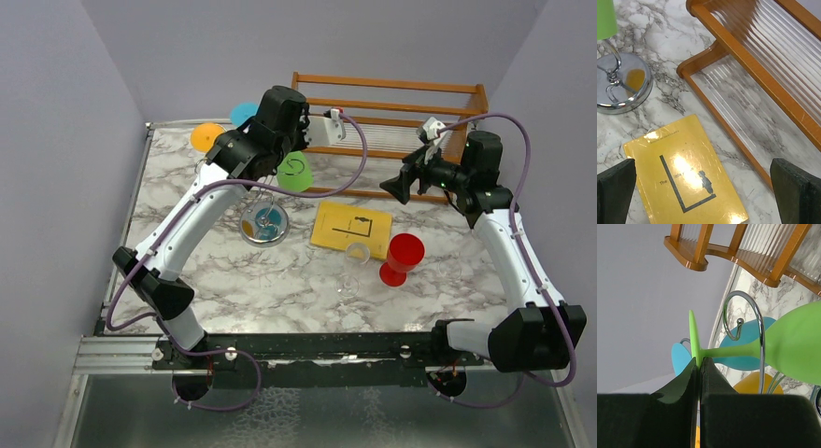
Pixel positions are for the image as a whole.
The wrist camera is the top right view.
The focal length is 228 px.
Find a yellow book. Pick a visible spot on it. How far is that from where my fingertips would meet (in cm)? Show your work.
Where the fingertips would meet: at (703, 162), depth ~ 14.9 cm
Yellow book: at (684, 185), depth ~ 38.6 cm
Ahead = object depth - fingertip depth = 38.6 - 14.9 = 23.7 cm
Right of the fingertips ~ -4.4 cm
Down from the fingertips ~ 6.9 cm
Total distance = sqrt(ahead**2 + right**2 + down**2) = sqrt(23.7**2 + (-4.4)**2 + 6.9**2) = 25.1 cm
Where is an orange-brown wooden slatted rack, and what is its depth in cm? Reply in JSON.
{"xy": [799, 70], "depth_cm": 49.7}
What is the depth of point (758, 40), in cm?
51.1
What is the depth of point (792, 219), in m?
0.111
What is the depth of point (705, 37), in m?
0.535
